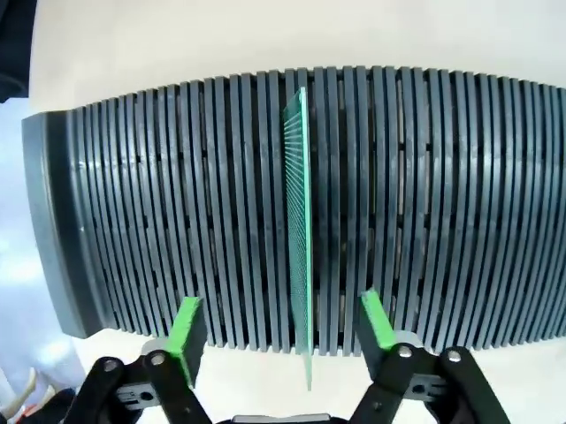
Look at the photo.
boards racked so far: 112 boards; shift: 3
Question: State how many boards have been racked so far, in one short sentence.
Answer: So far, 112 boards have been racked.

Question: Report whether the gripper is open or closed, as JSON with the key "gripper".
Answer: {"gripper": "open"}

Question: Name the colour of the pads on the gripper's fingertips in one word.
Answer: Green

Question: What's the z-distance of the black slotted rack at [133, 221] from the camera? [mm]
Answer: 202

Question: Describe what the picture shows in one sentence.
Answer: A thin green board stands upright in a dark slotted rack on a pale surface, with a black two-fingered gripper reaching in from the bottom of the view.

